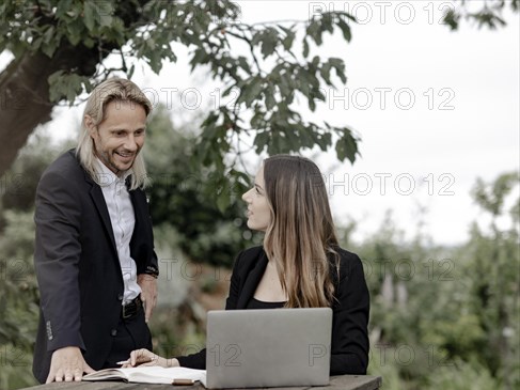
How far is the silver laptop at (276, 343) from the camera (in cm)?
500.0
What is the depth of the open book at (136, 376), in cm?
546.9
